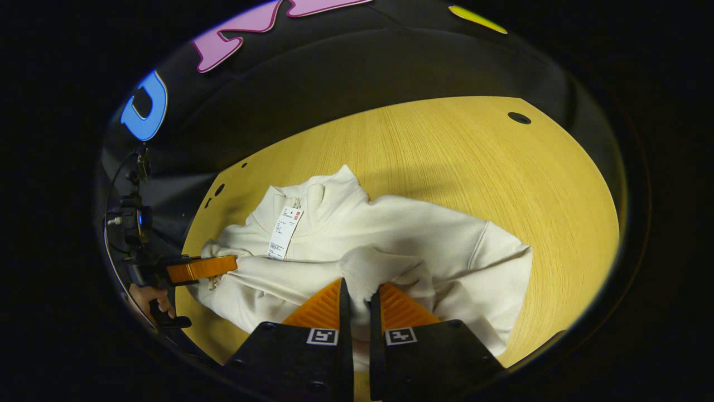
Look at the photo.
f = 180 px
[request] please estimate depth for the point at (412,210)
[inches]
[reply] 7.5
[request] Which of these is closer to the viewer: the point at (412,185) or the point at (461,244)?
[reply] point at (461,244)
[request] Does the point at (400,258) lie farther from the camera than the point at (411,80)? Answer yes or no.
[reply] no
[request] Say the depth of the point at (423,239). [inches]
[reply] 6.4
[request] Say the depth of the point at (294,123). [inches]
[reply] 16.1
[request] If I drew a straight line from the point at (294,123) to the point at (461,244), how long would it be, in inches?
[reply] 18.6
